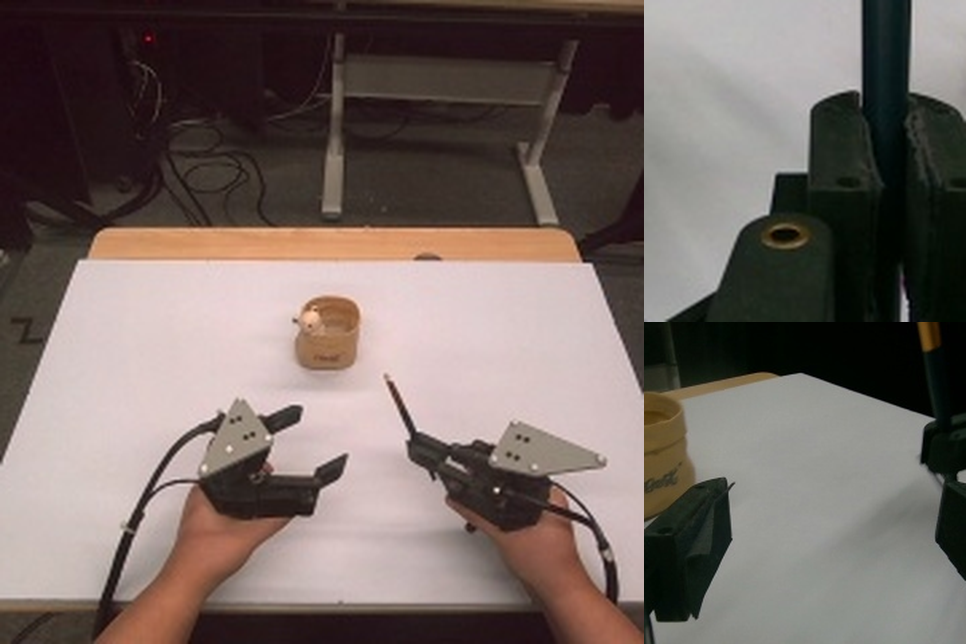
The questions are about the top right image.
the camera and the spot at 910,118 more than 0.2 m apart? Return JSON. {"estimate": false}
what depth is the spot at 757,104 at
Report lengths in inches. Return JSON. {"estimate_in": 11.9}
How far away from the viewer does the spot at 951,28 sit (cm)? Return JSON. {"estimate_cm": 37.4}
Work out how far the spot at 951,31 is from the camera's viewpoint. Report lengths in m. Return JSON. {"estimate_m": 0.369}
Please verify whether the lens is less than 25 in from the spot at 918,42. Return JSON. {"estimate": true}
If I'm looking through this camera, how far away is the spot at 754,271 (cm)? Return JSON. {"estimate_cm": 6.3}
